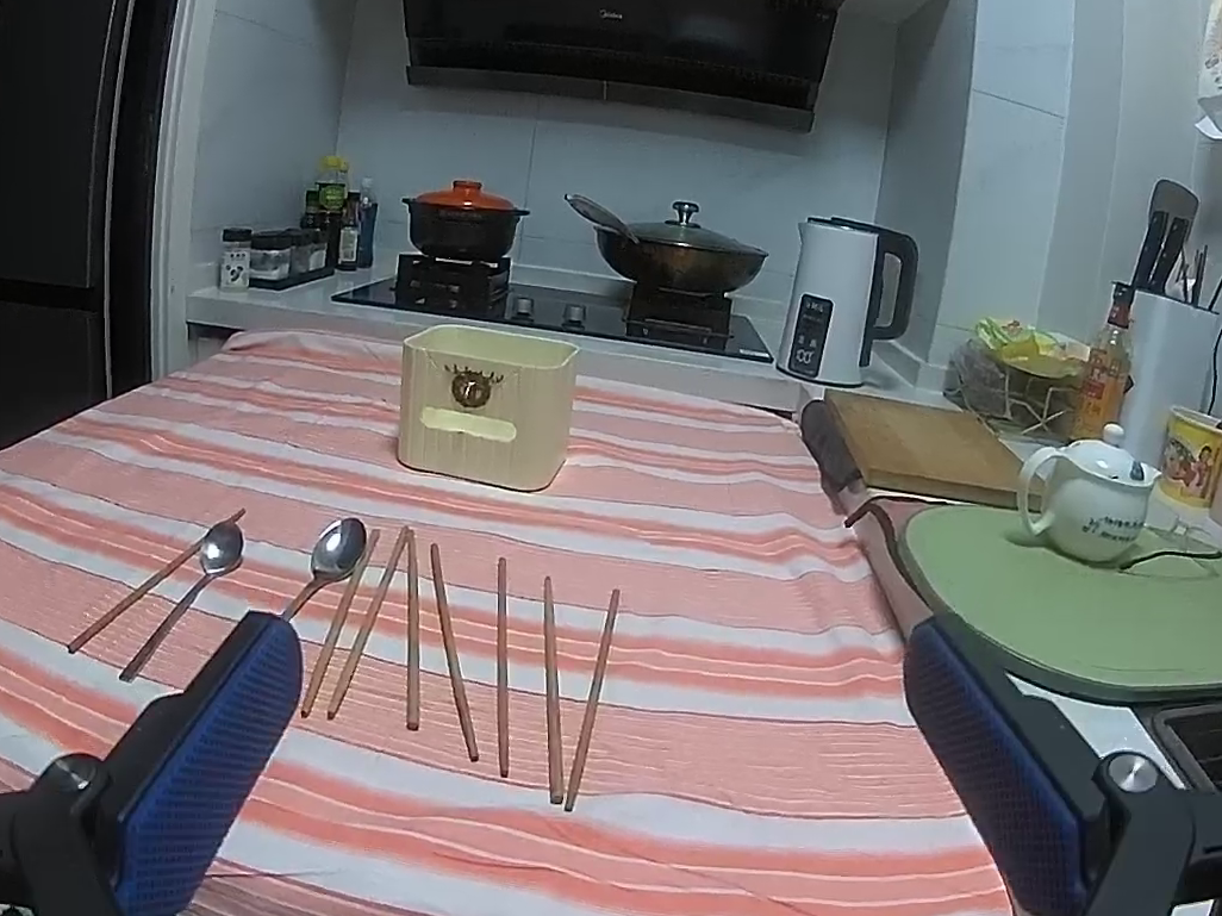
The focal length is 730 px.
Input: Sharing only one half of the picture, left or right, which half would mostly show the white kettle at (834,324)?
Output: right
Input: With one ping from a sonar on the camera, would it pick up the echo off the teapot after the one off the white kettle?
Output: no
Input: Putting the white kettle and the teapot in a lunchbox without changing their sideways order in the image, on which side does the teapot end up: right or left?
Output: right
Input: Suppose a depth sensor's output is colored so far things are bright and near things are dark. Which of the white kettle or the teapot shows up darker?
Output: the teapot
